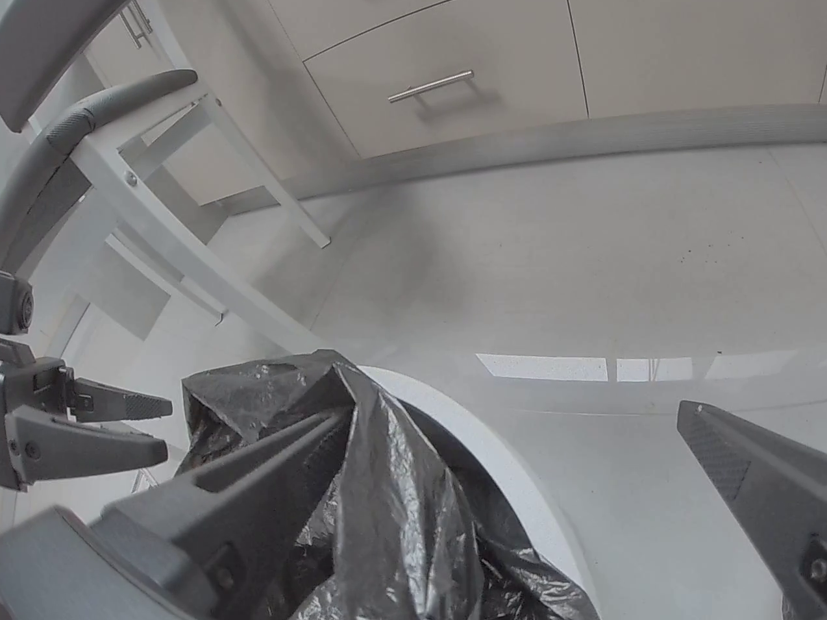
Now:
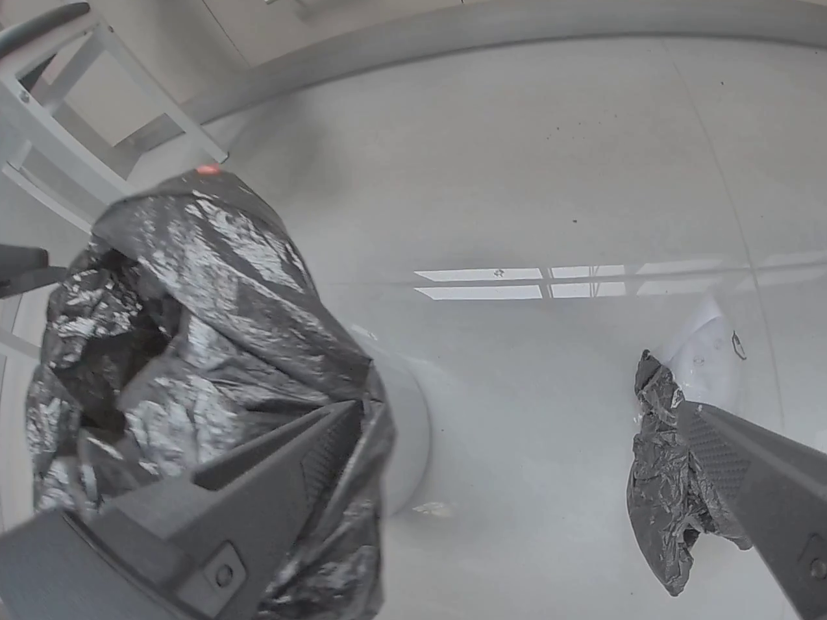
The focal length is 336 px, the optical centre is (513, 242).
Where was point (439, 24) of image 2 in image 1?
[557, 133]
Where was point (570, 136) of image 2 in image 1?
[703, 259]
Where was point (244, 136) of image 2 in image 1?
[348, 221]
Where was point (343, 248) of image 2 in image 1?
[477, 367]
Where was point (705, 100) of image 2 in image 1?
[820, 216]
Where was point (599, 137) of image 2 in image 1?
[731, 261]
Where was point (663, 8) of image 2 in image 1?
[770, 120]
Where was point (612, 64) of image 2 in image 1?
[729, 179]
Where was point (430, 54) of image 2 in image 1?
[543, 160]
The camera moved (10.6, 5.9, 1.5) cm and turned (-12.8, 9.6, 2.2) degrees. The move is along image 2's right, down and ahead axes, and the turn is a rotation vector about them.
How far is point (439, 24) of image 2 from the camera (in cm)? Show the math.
In image 1: (557, 133)
Lens distortion: too large to triangulate
Depth by eye ≈ 53.0 cm
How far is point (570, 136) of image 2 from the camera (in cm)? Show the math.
In image 1: (703, 259)
Lens distortion: too large to triangulate
Depth by eye ≈ 42.7 cm
